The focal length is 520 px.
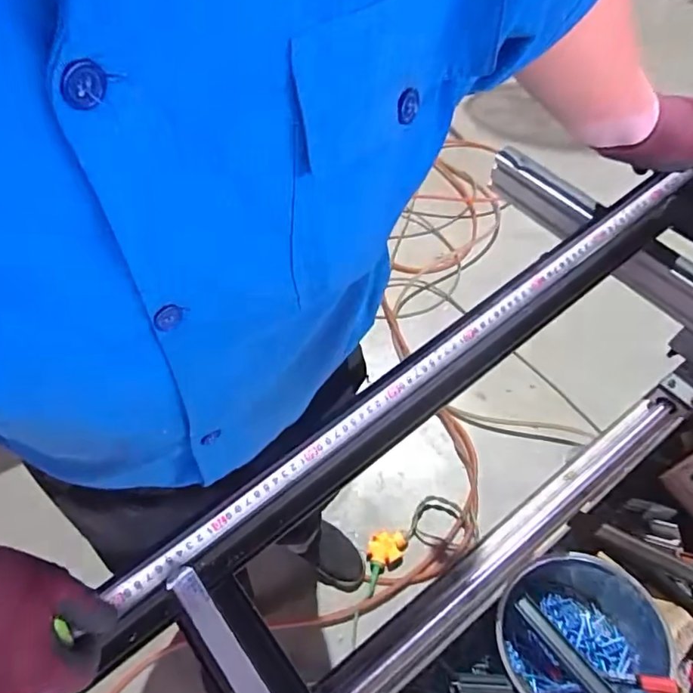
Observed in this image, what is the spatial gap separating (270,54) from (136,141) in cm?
5.6

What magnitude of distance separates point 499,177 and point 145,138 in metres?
0.748

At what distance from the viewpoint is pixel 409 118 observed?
0.815 feet

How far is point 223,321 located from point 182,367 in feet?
0.111

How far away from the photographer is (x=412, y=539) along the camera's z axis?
4.414ft

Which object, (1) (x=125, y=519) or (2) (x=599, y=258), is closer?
(1) (x=125, y=519)

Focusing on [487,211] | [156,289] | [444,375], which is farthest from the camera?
[487,211]

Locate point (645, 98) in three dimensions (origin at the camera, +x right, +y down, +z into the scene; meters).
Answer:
(0.283, -0.235, 0.538)

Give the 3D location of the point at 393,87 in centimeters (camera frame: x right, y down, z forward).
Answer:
(1.9, -11.0, 23.2)

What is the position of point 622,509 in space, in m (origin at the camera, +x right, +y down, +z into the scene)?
(0.442, 0.267, 0.857)

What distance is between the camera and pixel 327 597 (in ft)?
4.153

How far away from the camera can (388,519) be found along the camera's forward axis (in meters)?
1.369

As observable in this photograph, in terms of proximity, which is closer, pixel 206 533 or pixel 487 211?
pixel 206 533

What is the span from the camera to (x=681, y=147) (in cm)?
61.7

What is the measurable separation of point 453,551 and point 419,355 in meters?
0.975

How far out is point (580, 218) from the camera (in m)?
0.785

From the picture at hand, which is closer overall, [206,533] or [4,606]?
[4,606]

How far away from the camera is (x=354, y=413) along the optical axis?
0.489 m

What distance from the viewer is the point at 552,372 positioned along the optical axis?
154.7 centimetres

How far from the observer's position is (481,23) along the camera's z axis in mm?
255

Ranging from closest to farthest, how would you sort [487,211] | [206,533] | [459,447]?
[206,533]
[459,447]
[487,211]

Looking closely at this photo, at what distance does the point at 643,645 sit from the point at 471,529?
668mm

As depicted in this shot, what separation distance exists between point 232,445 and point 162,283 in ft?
0.548
